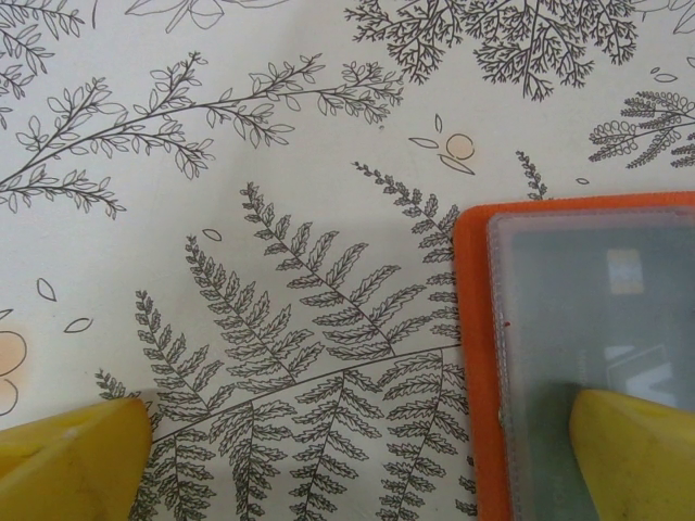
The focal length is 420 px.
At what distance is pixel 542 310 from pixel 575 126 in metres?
0.052

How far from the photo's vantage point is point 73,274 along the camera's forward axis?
0.104m

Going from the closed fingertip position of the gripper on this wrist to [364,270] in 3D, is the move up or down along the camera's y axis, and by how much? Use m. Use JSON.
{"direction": "up", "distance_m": 0.032}

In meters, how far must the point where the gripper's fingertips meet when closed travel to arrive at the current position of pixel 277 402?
0.021

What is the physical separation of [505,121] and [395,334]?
0.064 m

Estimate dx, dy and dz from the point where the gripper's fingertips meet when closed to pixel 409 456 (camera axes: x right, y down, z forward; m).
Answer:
(0.012, 0.012, 0.007)

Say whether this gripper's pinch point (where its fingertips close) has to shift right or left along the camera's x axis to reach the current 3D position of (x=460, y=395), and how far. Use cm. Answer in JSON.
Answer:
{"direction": "right", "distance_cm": 2.5}

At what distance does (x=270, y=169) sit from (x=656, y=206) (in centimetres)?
9.7

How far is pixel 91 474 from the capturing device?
2.97 inches

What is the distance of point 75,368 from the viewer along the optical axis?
10.1 cm

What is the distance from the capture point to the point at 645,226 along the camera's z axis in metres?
0.101

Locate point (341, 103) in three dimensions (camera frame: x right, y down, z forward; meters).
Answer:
(-0.003, -0.042, 0.113)

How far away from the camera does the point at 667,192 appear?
4.33 inches

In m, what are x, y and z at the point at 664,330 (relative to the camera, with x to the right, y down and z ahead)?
(0.073, 0.016, 0.098)

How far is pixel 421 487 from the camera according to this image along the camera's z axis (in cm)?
9.9

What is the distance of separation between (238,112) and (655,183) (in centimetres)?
11.3

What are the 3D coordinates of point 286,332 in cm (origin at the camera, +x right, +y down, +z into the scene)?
(-1.6, 1.7, 10.4)

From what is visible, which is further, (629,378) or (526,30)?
(526,30)

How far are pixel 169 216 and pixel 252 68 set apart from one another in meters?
0.045

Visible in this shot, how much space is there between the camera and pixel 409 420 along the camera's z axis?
0.101 meters

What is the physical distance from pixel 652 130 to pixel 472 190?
53mm

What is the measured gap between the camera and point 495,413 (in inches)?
3.88

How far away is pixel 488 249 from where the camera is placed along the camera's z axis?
103 millimetres
